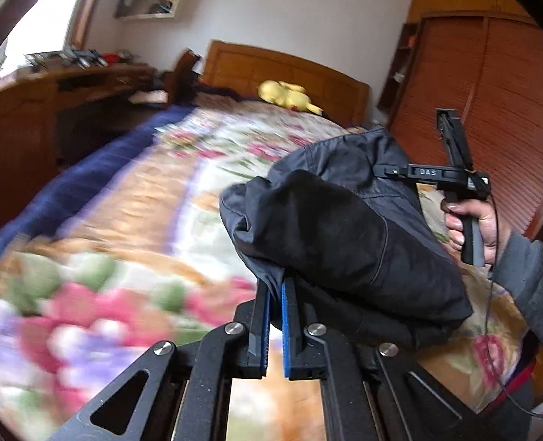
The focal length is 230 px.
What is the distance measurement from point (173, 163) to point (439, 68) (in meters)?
1.733

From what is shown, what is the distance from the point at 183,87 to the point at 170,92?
0.186 m

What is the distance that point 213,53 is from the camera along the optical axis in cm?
140.2

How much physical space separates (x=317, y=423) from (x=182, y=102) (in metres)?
1.404

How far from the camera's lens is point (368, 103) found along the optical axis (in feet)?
5.963

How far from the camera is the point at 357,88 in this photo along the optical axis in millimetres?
1699

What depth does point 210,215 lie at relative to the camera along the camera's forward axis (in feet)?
1.200

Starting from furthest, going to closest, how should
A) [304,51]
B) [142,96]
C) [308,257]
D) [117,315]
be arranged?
[304,51]
[142,96]
[117,315]
[308,257]

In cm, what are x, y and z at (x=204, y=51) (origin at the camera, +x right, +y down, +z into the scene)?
(-53.8, -135.4, 142.5)

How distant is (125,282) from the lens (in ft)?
0.680

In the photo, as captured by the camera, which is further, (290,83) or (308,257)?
(290,83)

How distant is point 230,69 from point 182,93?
60.7 centimetres

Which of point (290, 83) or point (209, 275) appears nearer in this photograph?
point (209, 275)

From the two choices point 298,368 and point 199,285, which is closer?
point 298,368

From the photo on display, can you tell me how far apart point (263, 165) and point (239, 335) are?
1.918 ft

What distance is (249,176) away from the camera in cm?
53.0

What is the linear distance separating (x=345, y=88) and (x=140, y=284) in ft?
6.761

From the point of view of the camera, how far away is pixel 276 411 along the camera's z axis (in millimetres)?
131

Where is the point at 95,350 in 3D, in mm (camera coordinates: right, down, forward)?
(-157, 113, 134)

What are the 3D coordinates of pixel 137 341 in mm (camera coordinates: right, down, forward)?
(-121, 107, 161)

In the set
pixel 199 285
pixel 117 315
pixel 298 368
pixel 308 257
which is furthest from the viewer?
pixel 199 285

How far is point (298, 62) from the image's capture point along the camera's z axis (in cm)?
154.2

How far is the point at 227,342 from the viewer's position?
0.070m
